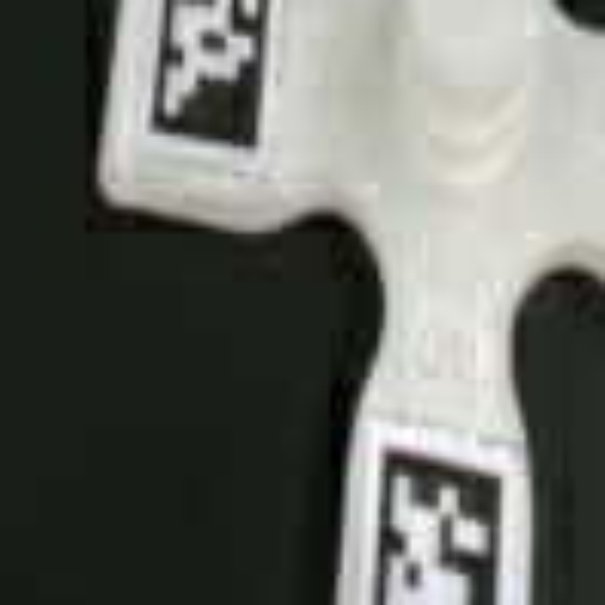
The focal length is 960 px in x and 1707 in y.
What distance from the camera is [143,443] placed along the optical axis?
18.0 cm

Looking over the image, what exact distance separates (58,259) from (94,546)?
0.105ft

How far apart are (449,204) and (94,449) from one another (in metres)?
0.069

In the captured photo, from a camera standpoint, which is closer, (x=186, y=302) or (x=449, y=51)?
(x=449, y=51)

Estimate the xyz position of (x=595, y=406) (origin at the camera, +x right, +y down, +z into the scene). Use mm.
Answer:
(53, 11, 173)

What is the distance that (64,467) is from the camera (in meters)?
0.180

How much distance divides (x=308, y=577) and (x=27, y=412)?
55mm

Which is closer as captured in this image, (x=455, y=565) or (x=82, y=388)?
(x=455, y=565)

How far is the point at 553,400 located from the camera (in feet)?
0.571

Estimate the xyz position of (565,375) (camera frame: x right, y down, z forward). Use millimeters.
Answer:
(48, 7, 174)

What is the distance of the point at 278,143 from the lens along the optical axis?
0.570 feet

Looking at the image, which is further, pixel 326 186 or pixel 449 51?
pixel 326 186

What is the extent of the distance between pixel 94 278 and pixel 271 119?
0.127 feet

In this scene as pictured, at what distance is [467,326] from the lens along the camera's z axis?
166 mm

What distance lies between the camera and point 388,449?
164 mm

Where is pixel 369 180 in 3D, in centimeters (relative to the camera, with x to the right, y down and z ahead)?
(1.2, -1.2, 17.1)

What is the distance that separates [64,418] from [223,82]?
4.6 cm

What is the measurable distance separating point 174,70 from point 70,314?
0.108 feet

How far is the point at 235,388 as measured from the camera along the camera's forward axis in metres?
0.179

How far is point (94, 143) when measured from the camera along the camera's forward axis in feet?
0.620

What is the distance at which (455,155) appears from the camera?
15.9 cm
